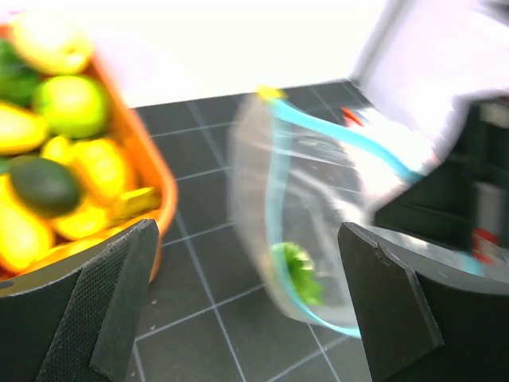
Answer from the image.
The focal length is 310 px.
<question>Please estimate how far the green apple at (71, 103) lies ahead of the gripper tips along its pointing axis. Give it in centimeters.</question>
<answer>25.3 cm</answer>
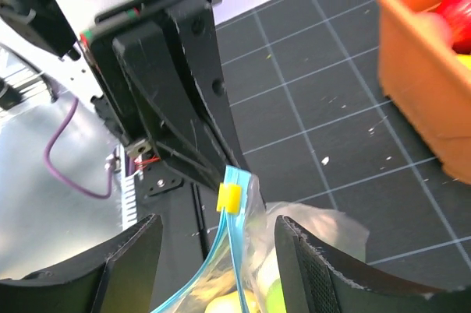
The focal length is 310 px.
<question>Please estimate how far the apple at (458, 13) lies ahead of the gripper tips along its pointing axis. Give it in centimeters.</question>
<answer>30.2 cm</answer>
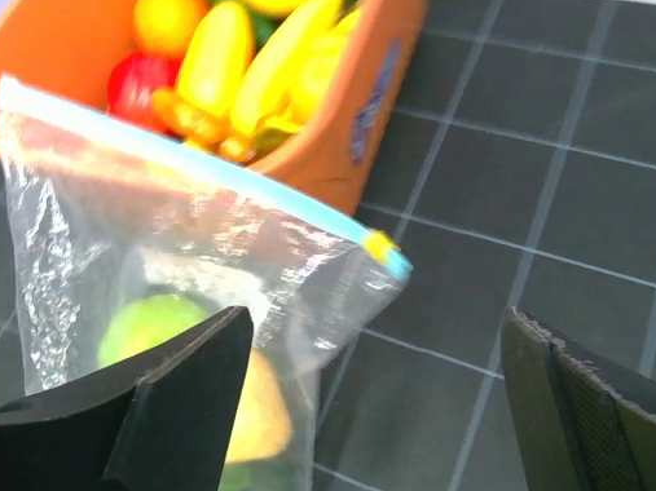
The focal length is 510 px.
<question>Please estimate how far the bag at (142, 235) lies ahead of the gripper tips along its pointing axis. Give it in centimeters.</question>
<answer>12.6 cm</answer>
